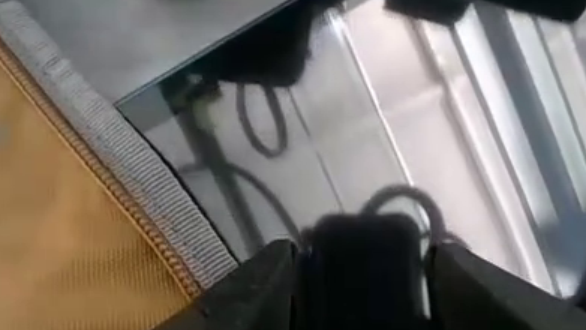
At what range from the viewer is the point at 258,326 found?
7.1 cm

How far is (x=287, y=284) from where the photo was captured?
0.093 metres

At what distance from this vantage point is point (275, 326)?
8.4cm

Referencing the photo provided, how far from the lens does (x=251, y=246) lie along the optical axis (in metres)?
0.124

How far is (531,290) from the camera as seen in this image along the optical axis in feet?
0.254

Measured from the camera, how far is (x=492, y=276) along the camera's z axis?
0.083 metres
